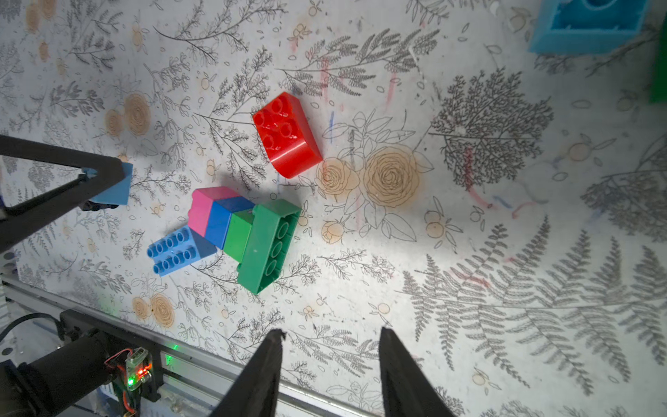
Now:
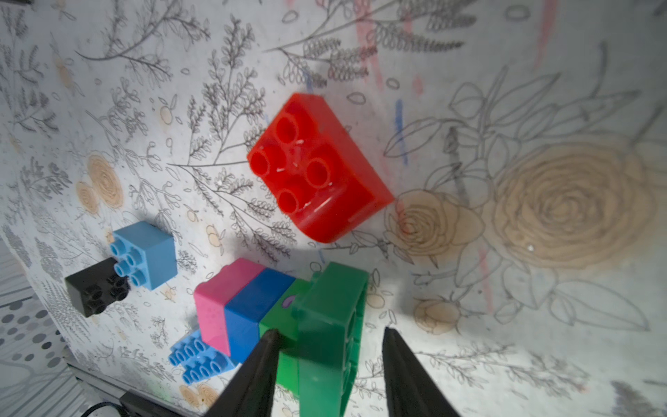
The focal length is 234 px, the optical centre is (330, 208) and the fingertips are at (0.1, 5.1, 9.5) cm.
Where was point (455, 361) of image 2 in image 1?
[338, 262]
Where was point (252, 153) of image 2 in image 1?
[256, 113]
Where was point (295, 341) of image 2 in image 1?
[250, 227]
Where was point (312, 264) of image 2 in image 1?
[271, 194]
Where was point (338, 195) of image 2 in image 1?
[297, 147]
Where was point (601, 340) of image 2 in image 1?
[400, 247]
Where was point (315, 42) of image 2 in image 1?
[301, 73]
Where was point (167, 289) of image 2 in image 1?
[157, 205]
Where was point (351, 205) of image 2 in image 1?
[300, 153]
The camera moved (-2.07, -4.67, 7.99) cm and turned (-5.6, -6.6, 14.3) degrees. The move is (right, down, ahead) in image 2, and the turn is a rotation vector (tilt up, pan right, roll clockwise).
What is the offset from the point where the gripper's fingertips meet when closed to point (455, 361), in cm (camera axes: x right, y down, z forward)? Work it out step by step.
In image 1: (338, 262)
Lens distortion: small
With the camera's turn undone = (338, 262) rotated by (5.6, 6.6, -14.3) degrees = (375, 232)
Disparity in y = 232 − 361 = -129 px
Pixels from centre = 232 − 208 = 24 px
Depth = (focal length × move down − pixels from centre × move ahead) / disparity = (234 × (-4.67) − 24 × 7.99) / (-129) = (-1092.78 − 191.76) / (-129) = -1284.54 / (-129) = 10.0 cm
Right of the camera ≈ 5.3 cm
Down from the camera ≈ 6.1 cm
Offset = (right, down, depth) − fingertips = (5.3, 6.1, 10.0) − (0.1, 5.1, 9.5) = (5.2, 1.0, 0.5) cm
Would the fingertips close on that exact spot? no
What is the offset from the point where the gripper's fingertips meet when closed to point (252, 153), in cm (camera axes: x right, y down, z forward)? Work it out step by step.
In image 1: (256, 113)
Lens distortion: small, but non-square pixels can throw off triangulation
Depth ≈ 8.3 cm
Right of the camera ≈ -2.8 cm
Down from the camera ≈ -1.8 cm
Offset = (right, down, depth) − fingertips = (-2.8, -1.8, 8.3) − (0.1, 5.1, 9.5) = (-2.9, -6.9, -1.2) cm
Would the fingertips close on that exact spot? no
